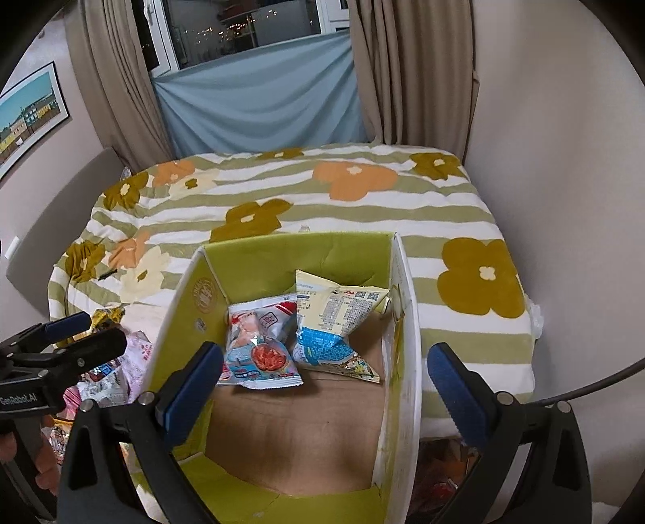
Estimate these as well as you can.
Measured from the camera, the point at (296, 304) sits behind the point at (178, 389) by 0.216 meters.
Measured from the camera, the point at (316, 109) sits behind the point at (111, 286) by 0.411 meters.
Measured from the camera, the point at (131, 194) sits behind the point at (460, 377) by 0.870 meters.
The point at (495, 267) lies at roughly 0.543 meters from the camera.
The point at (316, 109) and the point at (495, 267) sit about 1.169 meters from each other.
